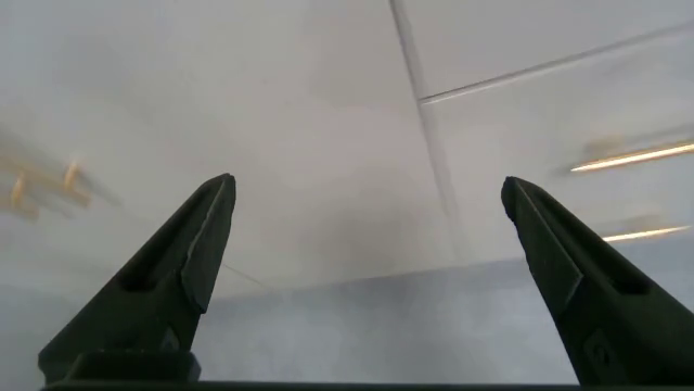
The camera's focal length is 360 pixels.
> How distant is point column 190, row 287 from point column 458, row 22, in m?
0.242 m
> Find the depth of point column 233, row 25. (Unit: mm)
239 mm
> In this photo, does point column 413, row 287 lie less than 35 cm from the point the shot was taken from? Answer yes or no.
No
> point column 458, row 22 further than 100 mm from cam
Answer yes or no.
Yes
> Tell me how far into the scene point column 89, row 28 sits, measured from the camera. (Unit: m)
0.236 m
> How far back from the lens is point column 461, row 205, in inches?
18.2 in
